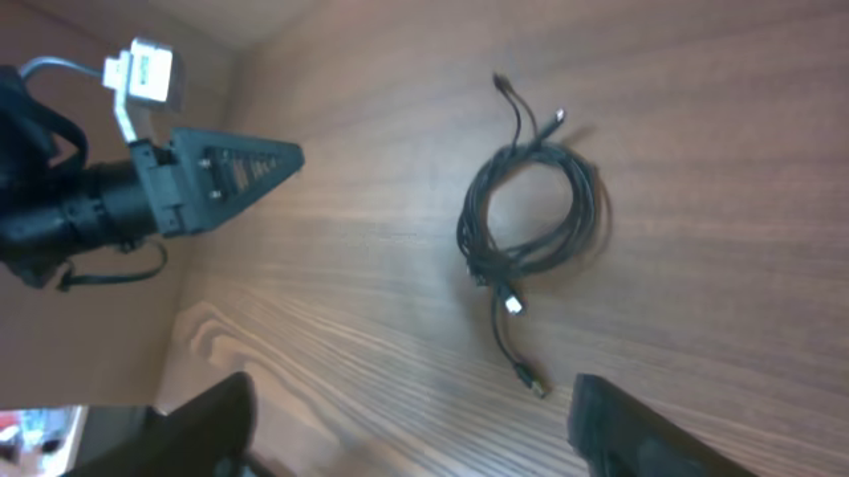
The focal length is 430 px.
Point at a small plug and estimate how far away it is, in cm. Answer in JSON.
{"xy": [525, 375], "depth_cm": 35.8}
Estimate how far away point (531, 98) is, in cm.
41.9
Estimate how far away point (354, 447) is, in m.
0.481
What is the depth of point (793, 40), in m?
0.288
